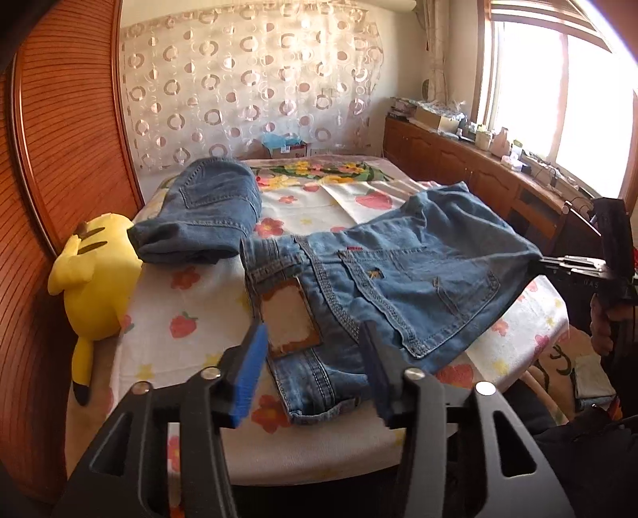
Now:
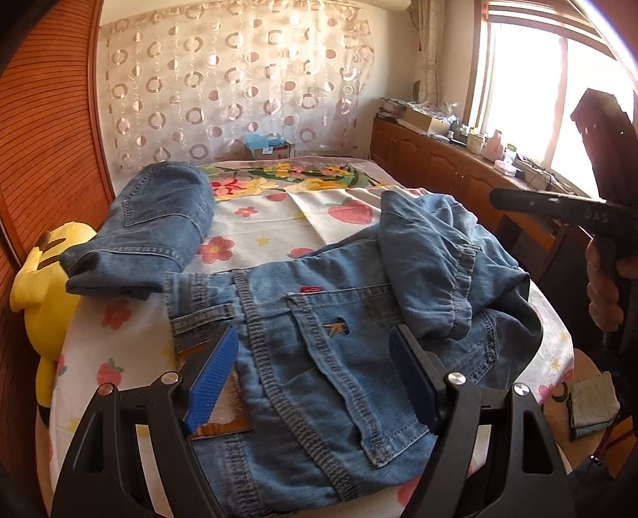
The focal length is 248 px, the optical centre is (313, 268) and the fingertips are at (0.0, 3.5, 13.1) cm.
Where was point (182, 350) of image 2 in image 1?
[262, 294]
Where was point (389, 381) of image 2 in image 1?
[416, 307]
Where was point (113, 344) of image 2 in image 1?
[184, 300]
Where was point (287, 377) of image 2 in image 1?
[345, 300]
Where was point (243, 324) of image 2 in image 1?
[309, 266]
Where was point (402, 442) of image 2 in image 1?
[433, 343]
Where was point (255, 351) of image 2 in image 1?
[320, 282]
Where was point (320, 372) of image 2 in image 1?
[367, 299]
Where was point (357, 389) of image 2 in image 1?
[393, 309]
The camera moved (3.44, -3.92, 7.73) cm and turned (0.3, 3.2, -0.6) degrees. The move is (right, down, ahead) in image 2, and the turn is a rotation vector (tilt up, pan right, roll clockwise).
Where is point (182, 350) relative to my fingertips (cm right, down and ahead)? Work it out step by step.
Match in image 1: (262, 294)
Lens distortion: too large to triangulate
Estimated depth ≈ 16.9 cm
Right of the camera ≈ -10.3 cm
Down from the camera ≈ 6.5 cm
Offset = (right, down, depth) − fingertips = (-10.3, 6.5, 16.9) − (0.0, 3.5, 13.1) = (-10.3, 3.0, 3.8) cm
Between the fingers? no
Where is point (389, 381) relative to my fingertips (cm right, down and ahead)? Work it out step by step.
Match in image 1: (416, 307)
Lens distortion: too large to triangulate
Estimated depth ≈ 15.6 cm
Right of the camera ≈ 5.4 cm
Down from the camera ≈ 8.0 cm
Offset = (right, down, depth) − fingertips = (5.4, 8.0, 15.6) − (0.0, 3.5, 13.1) = (5.4, 4.5, 2.5) cm
Between the fingers? no
